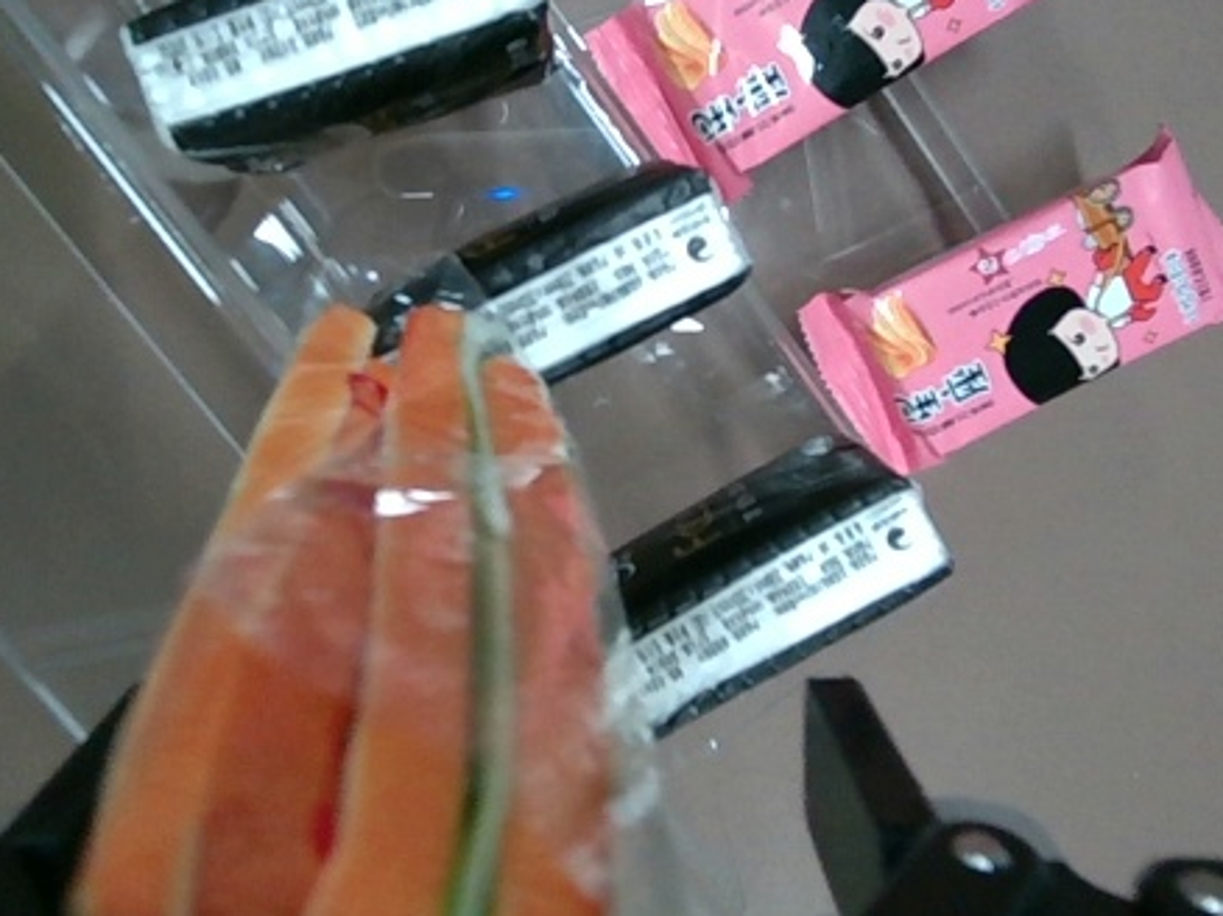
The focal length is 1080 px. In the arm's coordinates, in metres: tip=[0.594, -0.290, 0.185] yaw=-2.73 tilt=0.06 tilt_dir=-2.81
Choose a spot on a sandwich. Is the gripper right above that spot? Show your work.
Sandwich: pixel (383, 688)
Going straight down, the gripper lands at: (513, 410)
Error right in the picture ≈ -0.012 m
Error up in the picture ≈ 0.022 m (as if seen from straight overhead; perspective puts the point's pixel below the landing spot)
Picture right, in the arm's axes = (cos(yaw), sin(yaw)) = (cos(-2.73), sin(-2.73)) = (-0.916, -0.400)
Picture up, in the arm's axes = (-sin(yaw), cos(yaw)) = (0.400, -0.916)
Move = error right · picture right + error up · picture up = -0.012 · (-0.916, -0.400) + 0.022 · (0.400, -0.916) = (0.020, -0.015) m
Goal = tip + move = (0.594, -0.290) + (0.020, -0.015) = (0.614, -0.305) m
Length of the move = √(0.020² + (-0.015)²) = 0.025 m
Lined up (within 0.02 m)? 0.025 ≥ 0.02, so no
